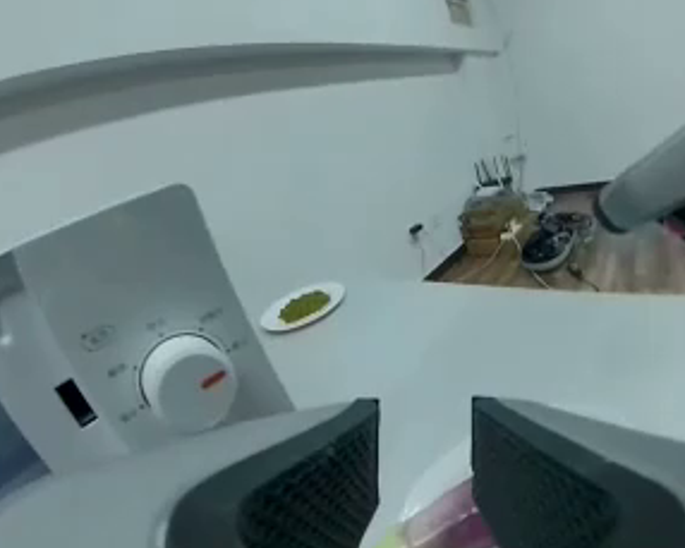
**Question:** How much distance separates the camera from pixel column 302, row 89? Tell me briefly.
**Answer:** Maybe 156 cm.

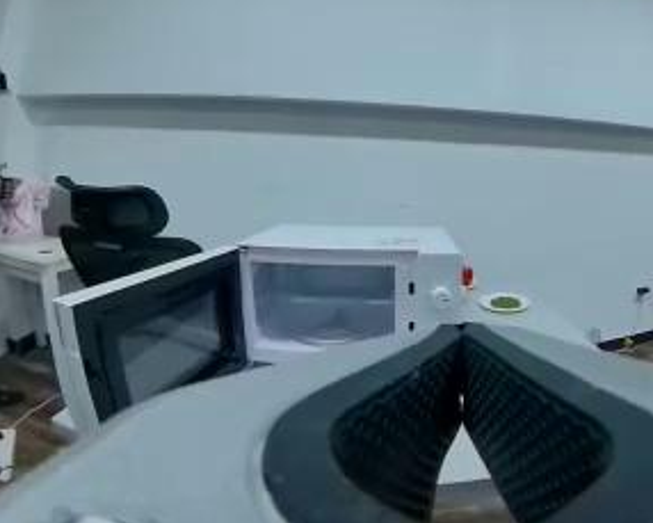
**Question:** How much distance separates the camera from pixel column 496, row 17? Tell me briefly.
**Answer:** Maybe 131 cm.

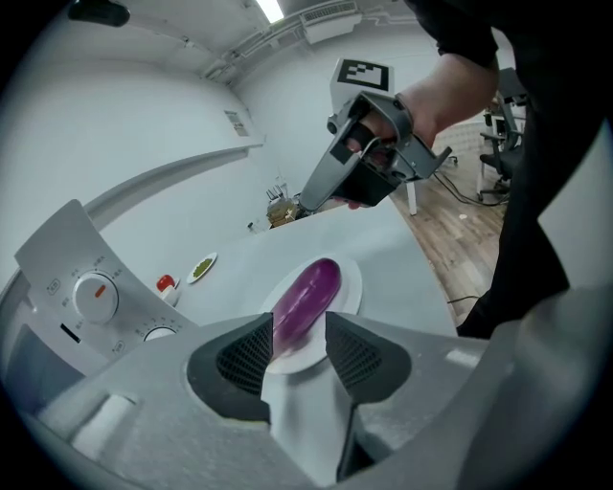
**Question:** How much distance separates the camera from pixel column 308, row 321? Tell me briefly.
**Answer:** Maybe 14 cm.

